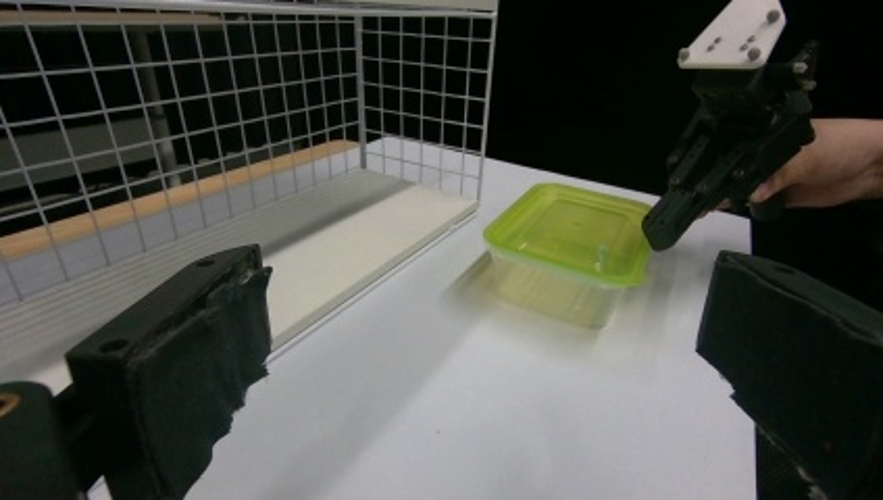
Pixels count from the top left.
**Can you tell whether the lime-green lidded plastic container is broader than 10 in?**
no

**What's the depth of the lime-green lidded plastic container in this frame? Measure in inches. Tell me briefly.**
Somewhere near 15.3 in.

